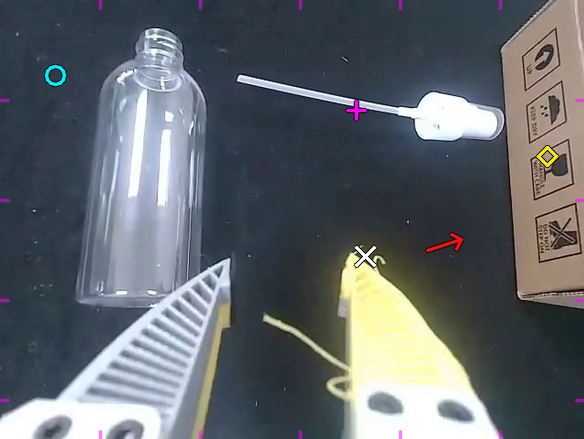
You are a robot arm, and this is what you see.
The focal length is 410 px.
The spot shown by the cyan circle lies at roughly 19.2 cm from the camera.
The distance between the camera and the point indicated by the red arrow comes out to 21.2 cm.
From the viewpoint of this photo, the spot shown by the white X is 19.8 cm away.
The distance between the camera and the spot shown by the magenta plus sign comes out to 22.1 cm.
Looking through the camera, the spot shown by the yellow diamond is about 20.7 cm away.
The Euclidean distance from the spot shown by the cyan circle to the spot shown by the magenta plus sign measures 14.8 cm.
